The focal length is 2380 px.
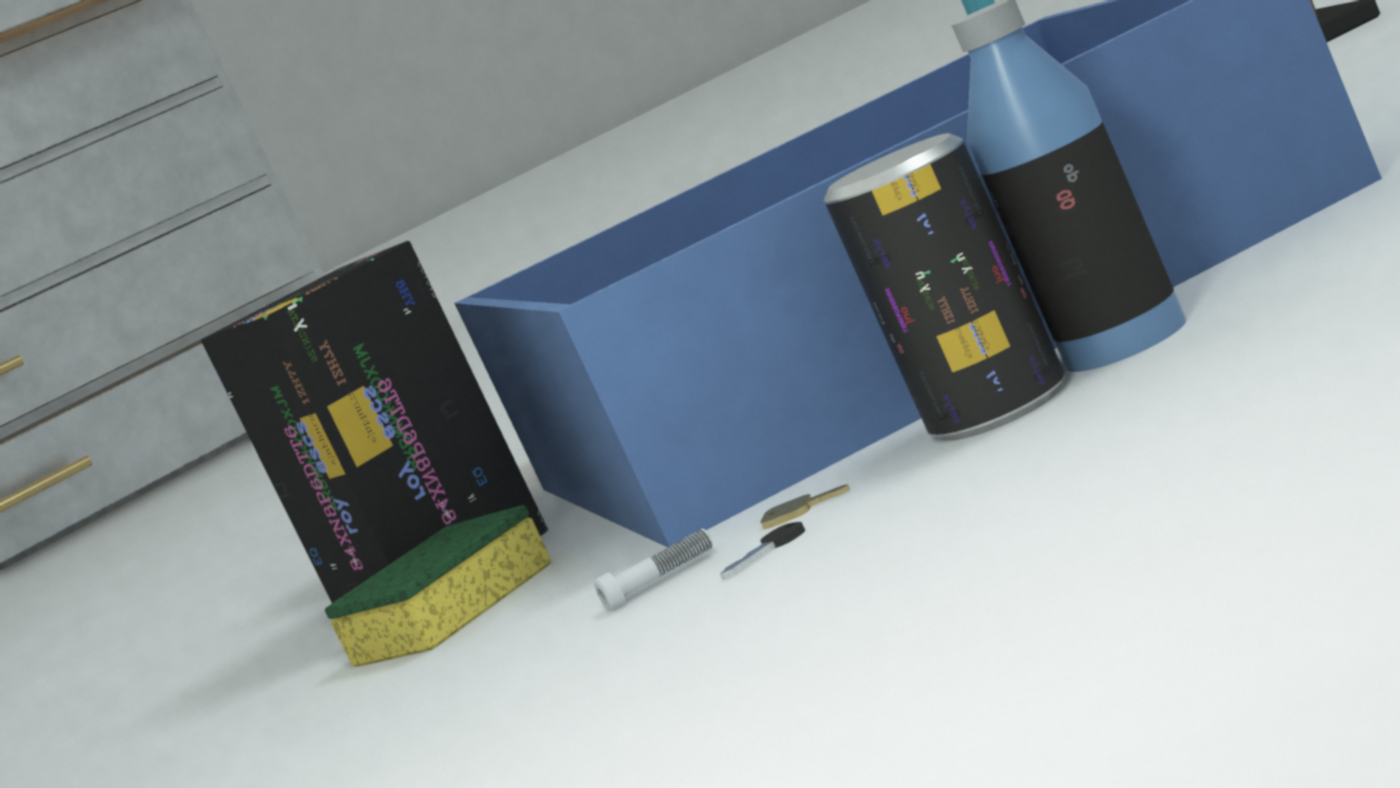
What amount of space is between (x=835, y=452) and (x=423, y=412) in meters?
0.231

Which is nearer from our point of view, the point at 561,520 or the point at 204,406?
the point at 561,520

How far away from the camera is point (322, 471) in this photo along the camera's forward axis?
3.878ft

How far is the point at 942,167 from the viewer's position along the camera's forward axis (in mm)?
1012

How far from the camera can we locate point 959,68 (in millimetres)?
1420

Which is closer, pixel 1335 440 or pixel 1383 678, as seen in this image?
pixel 1383 678

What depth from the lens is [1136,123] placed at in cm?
113.5

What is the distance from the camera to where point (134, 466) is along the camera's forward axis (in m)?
2.280

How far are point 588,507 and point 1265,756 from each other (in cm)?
69.8

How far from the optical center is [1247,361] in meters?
0.950

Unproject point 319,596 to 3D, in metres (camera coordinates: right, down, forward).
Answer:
(-0.219, 0.117, 1.369)

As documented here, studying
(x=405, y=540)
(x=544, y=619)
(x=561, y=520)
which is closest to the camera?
(x=544, y=619)

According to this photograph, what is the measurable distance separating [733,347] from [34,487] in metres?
1.270

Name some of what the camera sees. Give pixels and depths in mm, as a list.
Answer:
- bottle (1063, 197): 1034 mm
- key (797, 507): 1039 mm

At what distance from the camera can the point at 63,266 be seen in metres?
2.306

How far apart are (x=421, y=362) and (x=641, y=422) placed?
18.1 cm

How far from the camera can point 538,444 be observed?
4.302ft

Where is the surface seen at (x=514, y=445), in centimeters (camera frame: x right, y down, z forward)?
(-12.4, 3.4, 158.5)
